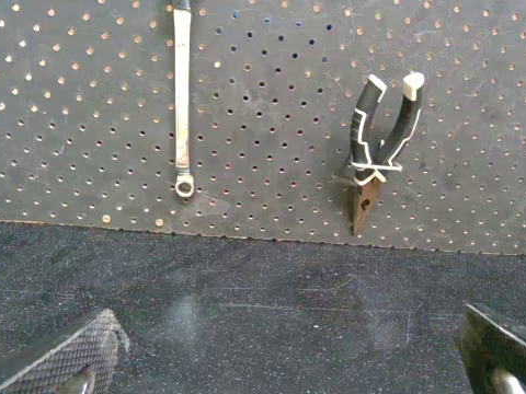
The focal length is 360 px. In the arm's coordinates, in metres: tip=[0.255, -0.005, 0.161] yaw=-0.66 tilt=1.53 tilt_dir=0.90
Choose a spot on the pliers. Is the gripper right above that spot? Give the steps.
Pliers: pixel (370, 158)
Spot straight below the gripper: below the image
Offset right in the image ~ 0.078 m
Offset up in the image ~ 0.249 m
Image right, in the arm's axes = (cos(yaw), sin(yaw)) = (cos(-0.66), sin(-0.66)) = (0.790, -0.613)
Image up, in the arm's axes = (-sin(yaw), cos(yaw)) = (0.613, 0.790)
Move = offset right * image right + offset up * image up = 0.078 * (0.790, -0.613) + 0.249 * (0.613, 0.790) = (0.214, 0.149) m
Goal = tip + move = (0.255, -0.005) + (0.214, 0.149) = (0.469, 0.144) m
Length of the move = sqrt(0.214**2 + 0.149**2) = 0.261 m
Lined up (within 0.02 m)? 0.261 >= 0.02, so no
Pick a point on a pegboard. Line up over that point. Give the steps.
Pegboard: pixel (514, 184)
Spot straight below the gripper: below the image
Offset right in the image ~ 0.233 m
Offset up in the image ~ 0.268 m
Image right, in the arm's axes = (cos(yaw), sin(yaw)) = (cos(-0.66), sin(-0.66)) = (0.790, -0.613)
Image up, in the arm's axes = (-sin(yaw), cos(yaw)) = (0.613, 0.790)
Move = offset right * image right + offset up * image up = 0.233 * (0.790, -0.613) + 0.268 * (0.613, 0.790) = (0.348, 0.069) m
Goal = tip + move = (0.255, -0.005) + (0.348, 0.069) = (0.603, 0.064) m
Length of the move = sqrt(0.348**2 + 0.069**2) = 0.355 m
Lined up before the move (within 0.02 m)? 0.355 >= 0.02, so no
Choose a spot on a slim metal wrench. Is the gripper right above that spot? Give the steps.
Slim metal wrench: pixel (183, 89)
Spot straight below the gripper: below the image
Offset right in the image ~ -0.096 m
Offset up in the image ~ 0.237 m
Image right, in the arm's axes = (cos(yaw), sin(yaw)) = (cos(-0.66), sin(-0.66)) = (0.790, -0.613)
Image up, in the arm's axes = (-sin(yaw), cos(yaw)) = (0.613, 0.790)
Move = offset right * image right + offset up * image up = -0.096 * (0.790, -0.613) + 0.237 * (0.613, 0.790) = (0.069, 0.246) m
Goal = tip + move = (0.255, -0.005) + (0.069, 0.246) = (0.324, 0.241) m
Length of the move = sqrt(0.069**2 + 0.246**2) = 0.255 m
Lined up (within 0.02 m)? 0.255 >= 0.02, so no
